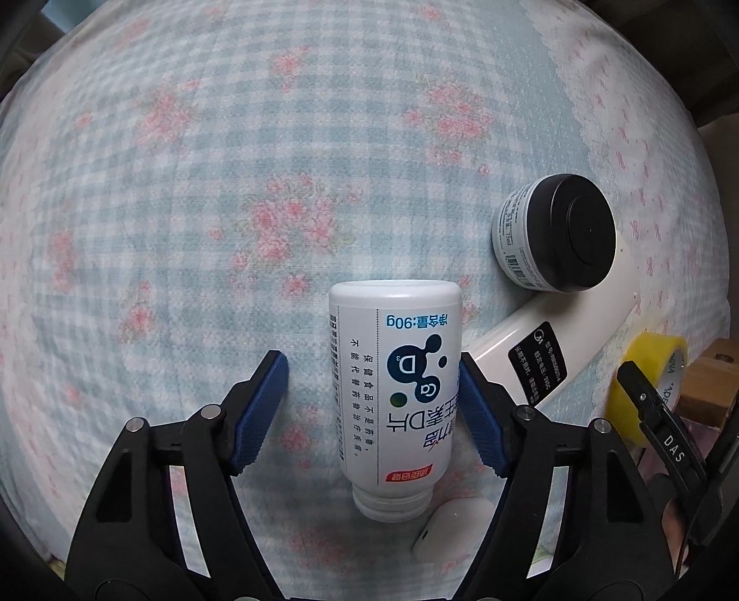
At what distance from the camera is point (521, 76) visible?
140mm

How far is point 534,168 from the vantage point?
13.8 centimetres

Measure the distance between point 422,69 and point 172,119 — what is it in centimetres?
14.8

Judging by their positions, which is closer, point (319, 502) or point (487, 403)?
point (487, 403)

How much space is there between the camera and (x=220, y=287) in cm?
11.6

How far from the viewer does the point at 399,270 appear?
5.00 inches

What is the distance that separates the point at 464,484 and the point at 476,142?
0.645 ft

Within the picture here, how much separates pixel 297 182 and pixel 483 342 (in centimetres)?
11.6

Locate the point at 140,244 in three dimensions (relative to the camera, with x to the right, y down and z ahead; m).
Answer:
(-0.118, -0.020, 0.110)

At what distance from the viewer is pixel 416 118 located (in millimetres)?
129

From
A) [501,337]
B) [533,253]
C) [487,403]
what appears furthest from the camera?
[501,337]

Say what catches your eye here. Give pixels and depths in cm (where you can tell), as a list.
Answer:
- black-lidded jar (559,241): 9.2 cm
- white bottle (395,383): 8.4 cm
- bedspread (194,194): 11.5 cm
- small white case (450,527)
- white remote (554,342): 12.2 cm

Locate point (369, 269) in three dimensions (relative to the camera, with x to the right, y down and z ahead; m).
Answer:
(0.000, -0.006, 0.125)

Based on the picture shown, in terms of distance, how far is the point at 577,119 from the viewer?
0.479 feet

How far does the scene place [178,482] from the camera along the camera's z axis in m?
0.11

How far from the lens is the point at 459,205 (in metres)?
0.13

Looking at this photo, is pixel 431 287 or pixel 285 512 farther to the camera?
pixel 285 512

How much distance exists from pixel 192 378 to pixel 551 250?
0.552 ft
